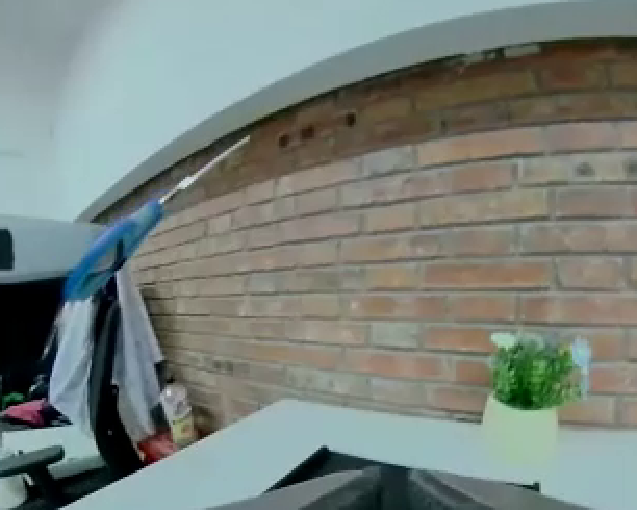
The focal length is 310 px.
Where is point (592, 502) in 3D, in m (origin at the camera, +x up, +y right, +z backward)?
(-0.302, 0.329, -0.219)

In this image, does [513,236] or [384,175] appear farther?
[384,175]

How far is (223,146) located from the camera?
992 mm

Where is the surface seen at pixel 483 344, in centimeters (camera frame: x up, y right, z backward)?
(-16.0, 30.1, -50.6)

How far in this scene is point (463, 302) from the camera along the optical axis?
1.762ft

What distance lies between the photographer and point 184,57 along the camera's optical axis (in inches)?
34.94

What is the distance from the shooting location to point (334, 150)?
0.743 m

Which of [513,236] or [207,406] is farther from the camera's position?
[207,406]

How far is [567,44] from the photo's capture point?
439 mm

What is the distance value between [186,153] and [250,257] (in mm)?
436

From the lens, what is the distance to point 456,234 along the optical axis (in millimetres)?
554

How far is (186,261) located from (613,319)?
121.1cm

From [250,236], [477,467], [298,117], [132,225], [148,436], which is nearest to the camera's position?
[132,225]

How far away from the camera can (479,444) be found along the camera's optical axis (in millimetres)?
421

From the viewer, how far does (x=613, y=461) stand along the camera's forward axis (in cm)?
27.4

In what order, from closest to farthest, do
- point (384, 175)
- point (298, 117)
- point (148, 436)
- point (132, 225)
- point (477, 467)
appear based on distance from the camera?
1. point (132, 225)
2. point (477, 467)
3. point (384, 175)
4. point (298, 117)
5. point (148, 436)

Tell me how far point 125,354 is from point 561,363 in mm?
1254

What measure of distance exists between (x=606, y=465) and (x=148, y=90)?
151.7cm

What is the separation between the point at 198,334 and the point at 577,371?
3.548 ft

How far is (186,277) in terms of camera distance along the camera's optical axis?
1120mm

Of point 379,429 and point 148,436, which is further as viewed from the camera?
point 148,436

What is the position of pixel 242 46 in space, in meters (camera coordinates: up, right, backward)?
(0.499, -0.196, -0.726)

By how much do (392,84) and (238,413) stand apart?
101.3 centimetres
